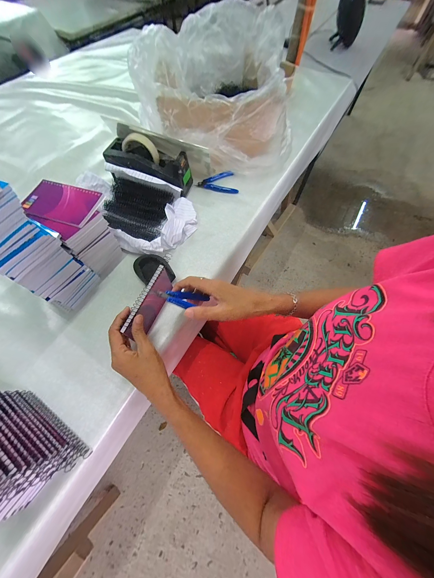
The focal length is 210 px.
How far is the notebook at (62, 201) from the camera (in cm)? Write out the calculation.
Edges: (27, 196), (95, 211)
True size across the view ≈ 12.8 cm
Size in pixels = √((95 - 27)² + (211 - 196)²) = 70 px
Distance = focal length · true size / size in pixels = 210 · 12.8 / 70 = 38.4 cm
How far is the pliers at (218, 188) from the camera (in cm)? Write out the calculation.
Edges: (197, 183), (238, 192)
True size across the view ≈ 11.8 cm
Size in pixels = √((238 - 197)² + (192 - 183)²) = 42 px
Distance = focal length · true size / size in pixels = 210 · 11.8 / 42 = 59.0 cm
